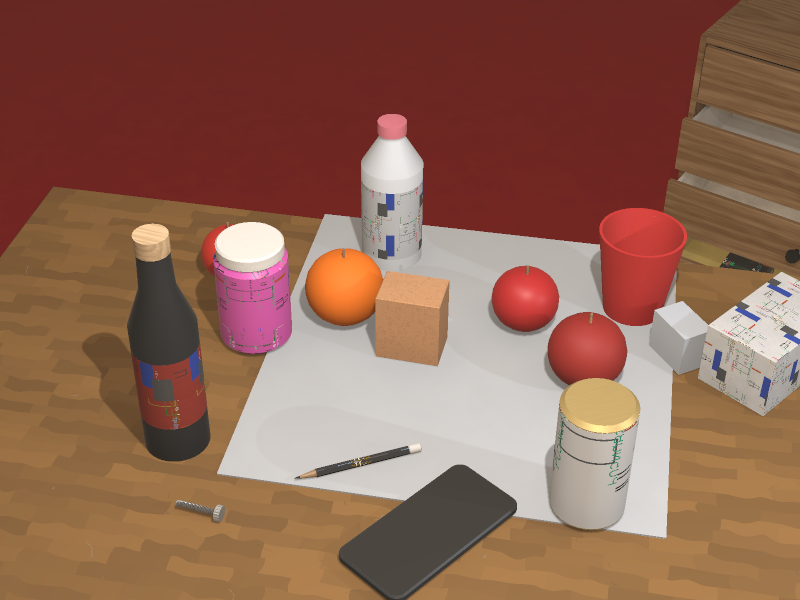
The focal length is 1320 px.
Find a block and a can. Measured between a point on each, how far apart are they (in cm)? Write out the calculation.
Block: at (678, 337), depth ≈ 127.1 cm
Can: at (593, 453), depth ≈ 106.9 cm
Difference across the image ≈ 14.3 cm
Depth difference = 127.1 - 106.9 = 20.2 cm
Straight-line distance = √(difference across the image² + depth difference²) = √(14.3² + 20.2²) = 24.7 cm
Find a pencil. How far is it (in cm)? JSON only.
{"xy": [362, 461], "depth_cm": 118.3}
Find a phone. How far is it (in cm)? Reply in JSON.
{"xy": [427, 532], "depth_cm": 111.5}
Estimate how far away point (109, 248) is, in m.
1.454
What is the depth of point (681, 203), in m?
2.590
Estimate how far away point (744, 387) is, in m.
1.246
